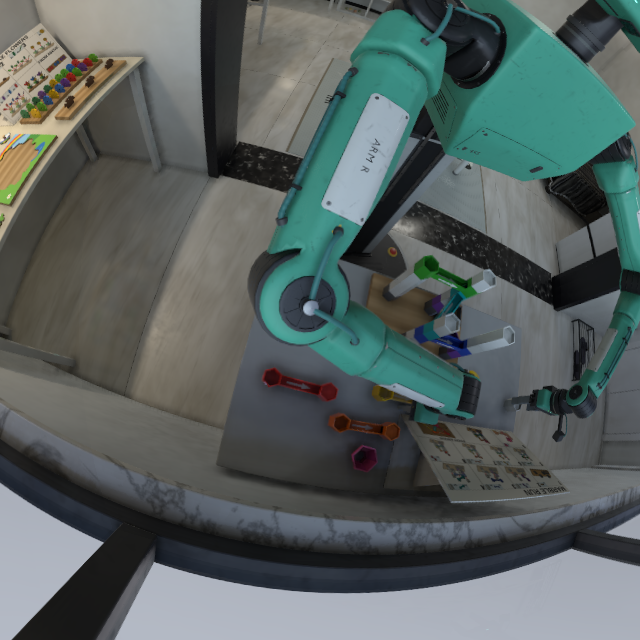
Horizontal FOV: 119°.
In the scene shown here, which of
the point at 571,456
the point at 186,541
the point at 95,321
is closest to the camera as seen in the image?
the point at 186,541

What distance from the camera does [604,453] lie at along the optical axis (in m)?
1.777

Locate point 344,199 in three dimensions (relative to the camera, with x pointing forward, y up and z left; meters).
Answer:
(0.274, 0.114, -0.023)

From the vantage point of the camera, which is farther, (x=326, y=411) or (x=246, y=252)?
(x=246, y=252)

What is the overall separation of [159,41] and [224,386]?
1.518 m

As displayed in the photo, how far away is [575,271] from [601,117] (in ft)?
7.093

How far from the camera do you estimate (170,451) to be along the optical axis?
619 millimetres

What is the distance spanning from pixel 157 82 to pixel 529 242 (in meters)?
2.732

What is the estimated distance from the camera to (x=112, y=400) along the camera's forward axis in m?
0.968

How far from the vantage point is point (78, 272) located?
1.244 m

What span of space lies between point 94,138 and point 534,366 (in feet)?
10.651

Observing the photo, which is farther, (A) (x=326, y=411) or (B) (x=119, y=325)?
(B) (x=119, y=325)

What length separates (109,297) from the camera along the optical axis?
1265mm

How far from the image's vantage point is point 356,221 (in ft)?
0.939

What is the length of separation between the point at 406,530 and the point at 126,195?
189.8 cm

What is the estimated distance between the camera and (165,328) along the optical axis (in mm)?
1306

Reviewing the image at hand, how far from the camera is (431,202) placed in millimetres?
1866

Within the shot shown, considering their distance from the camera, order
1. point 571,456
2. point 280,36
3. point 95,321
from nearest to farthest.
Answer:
point 95,321 < point 571,456 < point 280,36

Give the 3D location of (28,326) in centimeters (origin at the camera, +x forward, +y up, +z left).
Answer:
(110.5, -3.4, 154.1)

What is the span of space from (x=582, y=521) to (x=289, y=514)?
0.837 metres

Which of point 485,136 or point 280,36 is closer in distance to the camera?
point 485,136

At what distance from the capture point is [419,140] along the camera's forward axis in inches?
25.45

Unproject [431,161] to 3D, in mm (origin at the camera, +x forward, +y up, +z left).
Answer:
(724, 432, -304)
